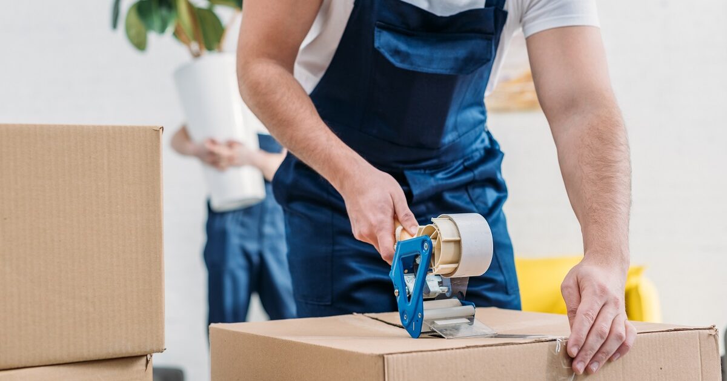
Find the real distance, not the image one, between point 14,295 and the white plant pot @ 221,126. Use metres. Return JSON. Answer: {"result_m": 1.79}
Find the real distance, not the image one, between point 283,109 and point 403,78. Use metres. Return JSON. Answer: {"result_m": 0.26}
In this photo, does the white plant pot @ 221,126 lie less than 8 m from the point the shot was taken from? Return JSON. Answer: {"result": true}
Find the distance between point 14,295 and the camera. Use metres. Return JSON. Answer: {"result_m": 1.55}
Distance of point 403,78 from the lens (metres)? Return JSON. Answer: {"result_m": 2.06}
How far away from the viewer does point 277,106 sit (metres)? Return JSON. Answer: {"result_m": 1.97}
